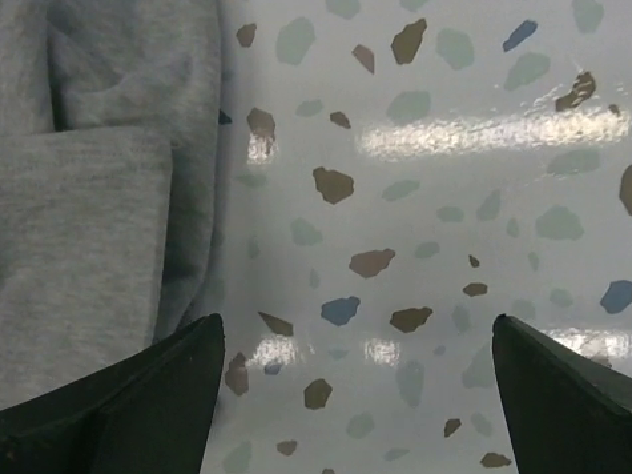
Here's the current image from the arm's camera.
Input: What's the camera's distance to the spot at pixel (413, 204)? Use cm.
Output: around 22.8 centimetres
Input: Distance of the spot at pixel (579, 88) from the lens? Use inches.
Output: around 8.3 inches
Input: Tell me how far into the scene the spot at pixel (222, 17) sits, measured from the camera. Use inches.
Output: around 9.5 inches
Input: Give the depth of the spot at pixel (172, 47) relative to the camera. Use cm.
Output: around 23.7 centimetres
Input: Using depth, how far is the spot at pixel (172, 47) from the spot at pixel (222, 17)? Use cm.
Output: around 2.6 centimetres
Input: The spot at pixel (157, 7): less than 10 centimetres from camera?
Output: nope
